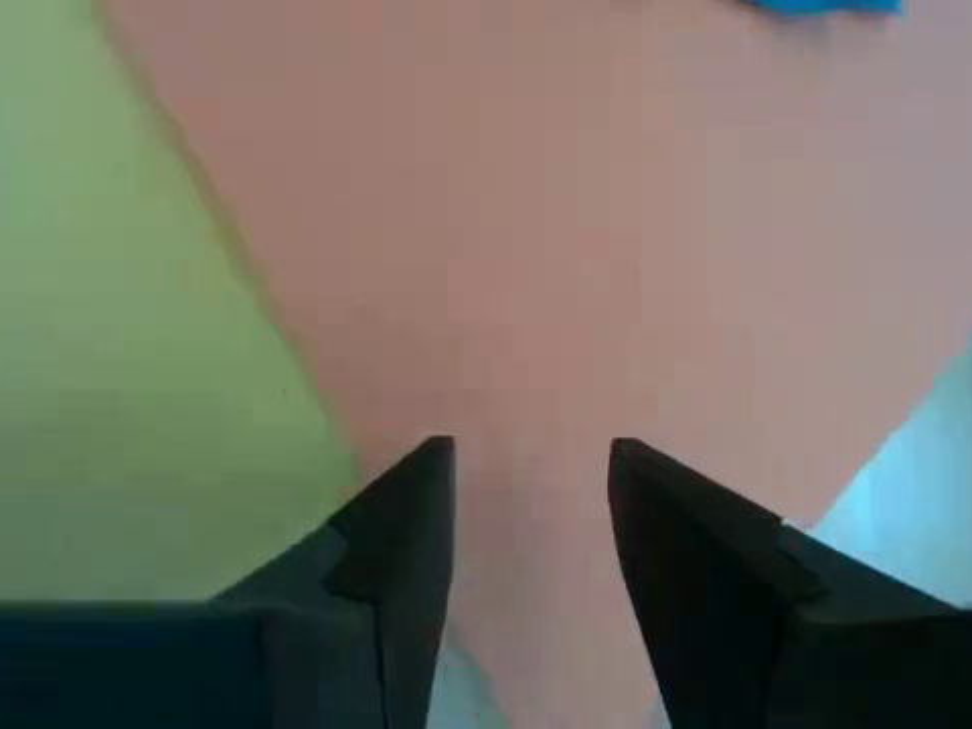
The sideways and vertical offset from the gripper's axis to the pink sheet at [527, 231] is 0.1 cm to the left and 3.4 cm up.
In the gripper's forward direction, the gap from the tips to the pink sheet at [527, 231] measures 3.9 cm.
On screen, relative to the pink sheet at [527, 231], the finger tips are lower.
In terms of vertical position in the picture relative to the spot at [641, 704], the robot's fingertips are further up.
